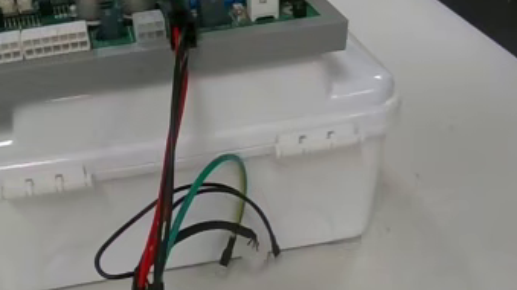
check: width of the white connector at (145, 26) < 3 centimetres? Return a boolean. True
